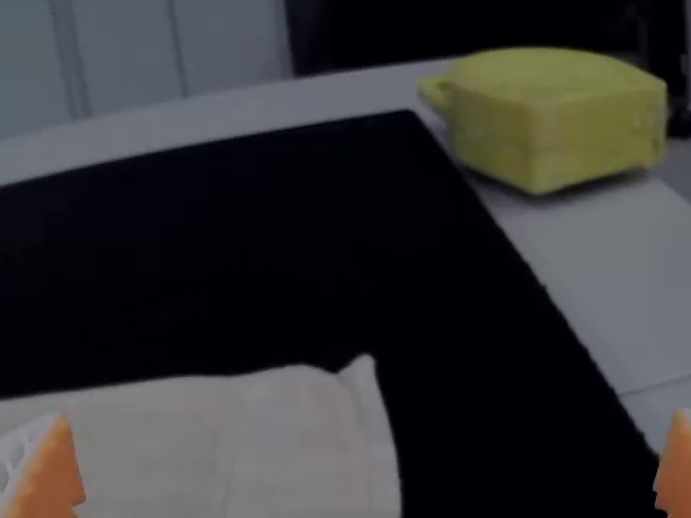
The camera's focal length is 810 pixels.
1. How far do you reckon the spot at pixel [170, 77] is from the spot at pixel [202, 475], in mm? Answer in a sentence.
The 3D distance between the spot at pixel [170, 77] and the spot at pixel [202, 475] comes to 3269mm.
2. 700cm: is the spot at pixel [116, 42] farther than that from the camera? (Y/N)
N
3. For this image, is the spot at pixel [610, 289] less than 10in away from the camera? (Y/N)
N
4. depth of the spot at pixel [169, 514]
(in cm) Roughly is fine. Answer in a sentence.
In this image, the depth of the spot at pixel [169, 514] is roughly 37cm.
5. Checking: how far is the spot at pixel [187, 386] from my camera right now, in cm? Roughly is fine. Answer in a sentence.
The spot at pixel [187, 386] sits 45cm from the camera.
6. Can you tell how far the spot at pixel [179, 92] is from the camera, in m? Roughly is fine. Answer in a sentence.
The range from the camera to the spot at pixel [179, 92] is 3.48m.
